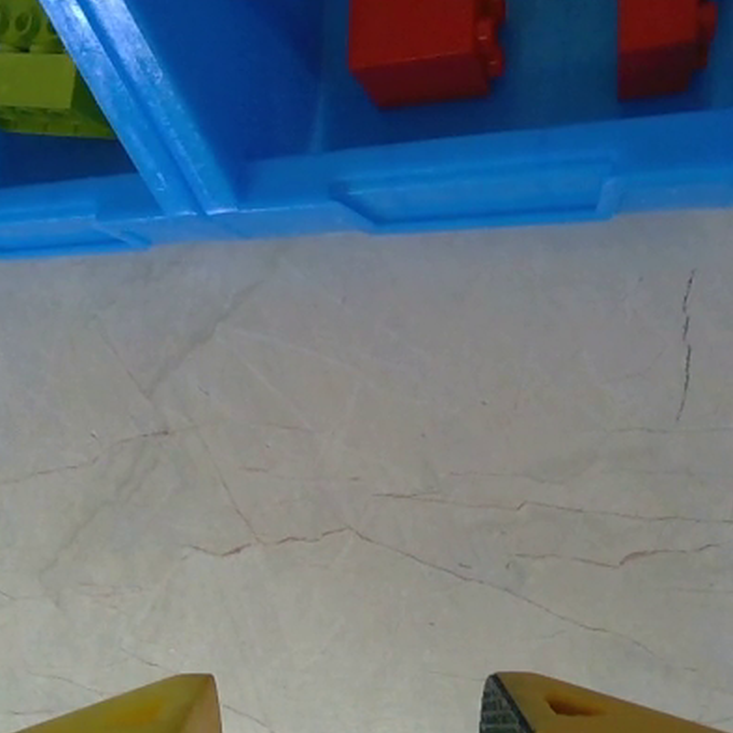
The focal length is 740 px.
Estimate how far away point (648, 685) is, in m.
0.22
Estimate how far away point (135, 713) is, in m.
0.08
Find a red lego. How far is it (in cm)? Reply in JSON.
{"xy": [420, 41], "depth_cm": 21.2}
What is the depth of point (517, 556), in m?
0.24
